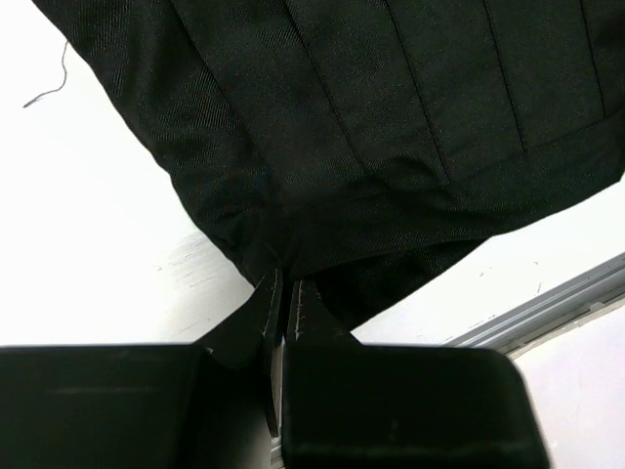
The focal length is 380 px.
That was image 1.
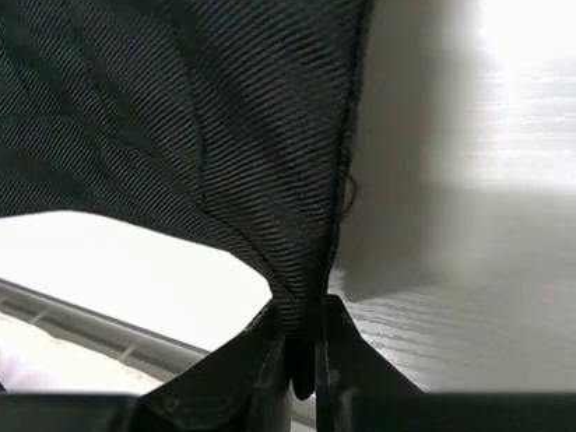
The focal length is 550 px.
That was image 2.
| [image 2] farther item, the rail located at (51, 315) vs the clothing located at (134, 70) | the rail |
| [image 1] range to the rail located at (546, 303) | 25.6 centimetres |
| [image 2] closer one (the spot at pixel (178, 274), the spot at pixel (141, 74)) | the spot at pixel (141, 74) |
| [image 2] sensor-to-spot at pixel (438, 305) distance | 12.9 centimetres |
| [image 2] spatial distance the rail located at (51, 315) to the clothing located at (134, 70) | 22.8 centimetres |
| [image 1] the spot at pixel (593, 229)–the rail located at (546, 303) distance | 5.6 centimetres |
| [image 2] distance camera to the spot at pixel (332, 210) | 12.4 centimetres |
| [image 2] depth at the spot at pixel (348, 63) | 10.6 centimetres |
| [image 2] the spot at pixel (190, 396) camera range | 7.8 centimetres |
